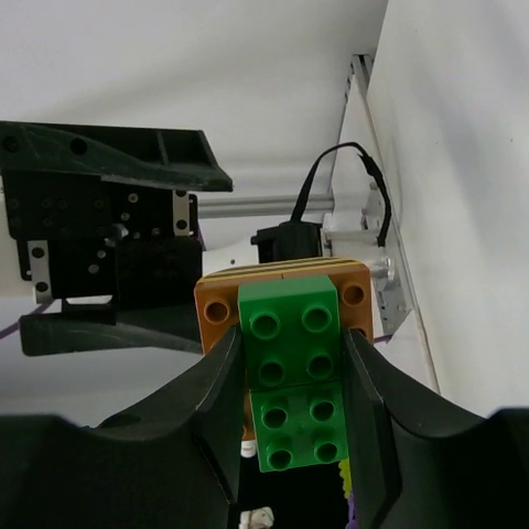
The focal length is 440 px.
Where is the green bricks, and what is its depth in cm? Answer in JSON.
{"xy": [294, 375], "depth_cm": 13.9}
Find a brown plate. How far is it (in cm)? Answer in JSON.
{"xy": [214, 309], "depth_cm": 15.0}
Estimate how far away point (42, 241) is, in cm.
23.1
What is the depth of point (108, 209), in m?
0.237
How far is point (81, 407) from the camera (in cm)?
224.0
